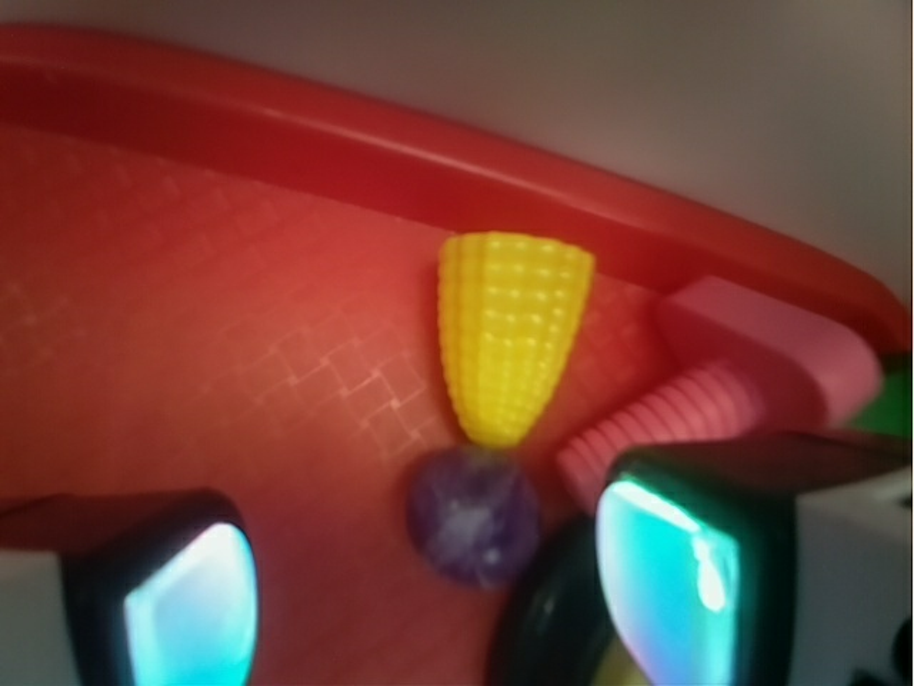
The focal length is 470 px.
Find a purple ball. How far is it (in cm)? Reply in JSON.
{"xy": [471, 516], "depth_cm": 8.4}
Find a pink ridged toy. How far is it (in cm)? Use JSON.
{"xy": [713, 393], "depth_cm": 9.6}
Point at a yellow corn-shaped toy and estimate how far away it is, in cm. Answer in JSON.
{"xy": [509, 329], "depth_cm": 9.1}
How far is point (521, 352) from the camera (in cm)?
9.2
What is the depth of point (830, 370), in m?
0.080
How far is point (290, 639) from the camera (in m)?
0.097
